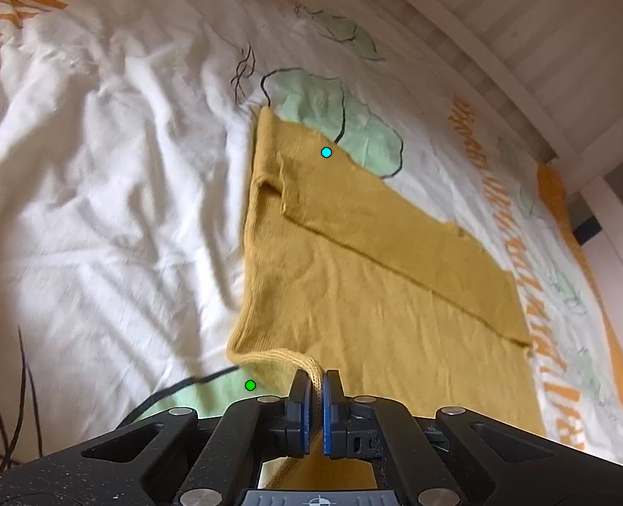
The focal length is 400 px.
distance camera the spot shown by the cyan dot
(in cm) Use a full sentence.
The spot shown by the cyan dot appears at a camera distance of 44.7 centimeters.
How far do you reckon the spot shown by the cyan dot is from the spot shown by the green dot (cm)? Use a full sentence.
The distance separating the spot shown by the cyan dot and the spot shown by the green dot is roughly 30.3 centimeters.
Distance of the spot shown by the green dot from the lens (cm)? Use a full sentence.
The distance from the camera to the spot shown by the green dot comes out to 21.4 centimeters.
